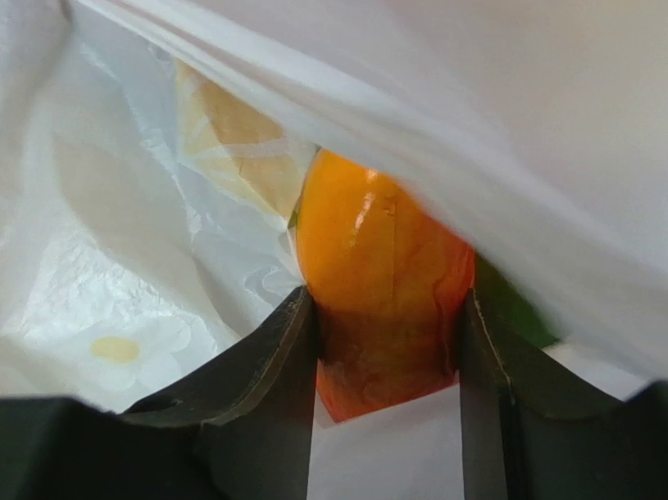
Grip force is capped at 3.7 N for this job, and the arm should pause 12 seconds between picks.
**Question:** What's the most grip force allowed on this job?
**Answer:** 3.7 N

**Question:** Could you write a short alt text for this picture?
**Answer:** Two dark gripper fingers close around a shiny orange-red object among white, crinkled plastic.

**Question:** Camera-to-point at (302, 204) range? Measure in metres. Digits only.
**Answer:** 0.135

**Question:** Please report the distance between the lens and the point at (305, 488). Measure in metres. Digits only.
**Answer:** 0.111

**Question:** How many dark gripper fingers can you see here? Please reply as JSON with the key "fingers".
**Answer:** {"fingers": 2}

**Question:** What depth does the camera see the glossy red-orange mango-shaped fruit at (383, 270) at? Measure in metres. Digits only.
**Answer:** 0.124

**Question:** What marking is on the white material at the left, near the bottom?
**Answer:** A pale flower with a yellow centre

